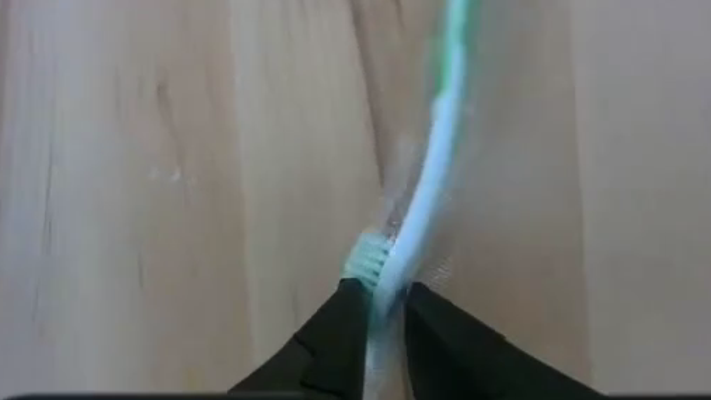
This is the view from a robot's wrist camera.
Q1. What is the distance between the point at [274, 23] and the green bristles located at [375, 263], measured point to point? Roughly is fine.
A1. Roughly 7 centimetres.

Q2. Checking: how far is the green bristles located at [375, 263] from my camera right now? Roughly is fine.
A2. Roughly 11 centimetres.

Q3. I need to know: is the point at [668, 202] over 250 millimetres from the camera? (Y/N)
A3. N.

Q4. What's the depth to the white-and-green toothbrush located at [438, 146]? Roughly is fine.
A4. Roughly 12 centimetres.

